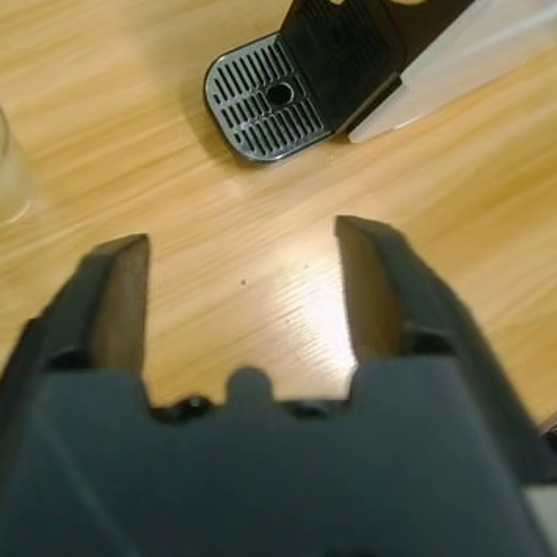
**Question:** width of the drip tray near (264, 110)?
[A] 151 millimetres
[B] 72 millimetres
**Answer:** [B] 72 millimetres

